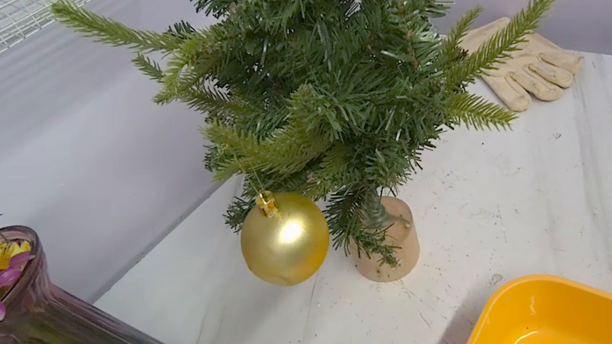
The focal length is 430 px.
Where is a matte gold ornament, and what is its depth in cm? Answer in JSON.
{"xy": [284, 234], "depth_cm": 26.3}
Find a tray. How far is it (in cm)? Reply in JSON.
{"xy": [565, 343], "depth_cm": 37.8}
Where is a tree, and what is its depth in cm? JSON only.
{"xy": [306, 106], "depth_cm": 25.6}
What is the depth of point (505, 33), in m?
0.292
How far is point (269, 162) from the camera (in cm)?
26.9
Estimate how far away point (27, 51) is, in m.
0.468
